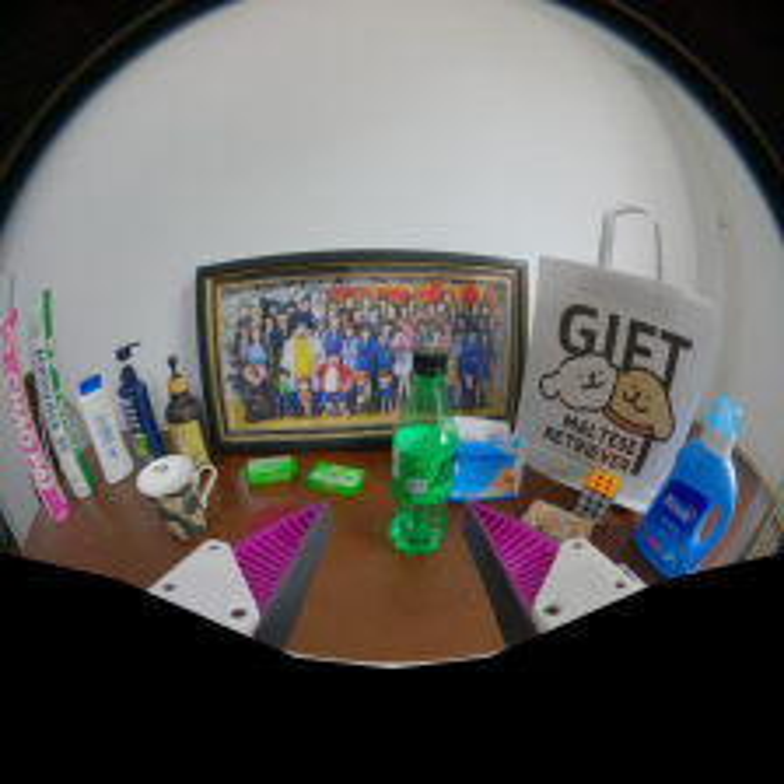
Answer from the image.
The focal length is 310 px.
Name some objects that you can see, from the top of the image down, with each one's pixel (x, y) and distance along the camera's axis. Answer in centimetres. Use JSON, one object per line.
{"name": "framed group photo", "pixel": [295, 351], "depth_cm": 51.2}
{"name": "white gift bag", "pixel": [617, 365], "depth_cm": 34.9}
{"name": "dark blue pump bottle", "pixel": [134, 400], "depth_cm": 37.6}
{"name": "green plastic bottle", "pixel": [425, 439], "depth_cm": 27.4}
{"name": "green packet", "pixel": [281, 467], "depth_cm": 46.8}
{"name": "blue tissue pack", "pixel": [484, 470], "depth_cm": 42.9}
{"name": "green packet", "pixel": [330, 477], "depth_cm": 44.9}
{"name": "camouflage mug", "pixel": [169, 481], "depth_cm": 34.1}
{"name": "Rubik's cube", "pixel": [600, 491], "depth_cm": 34.1}

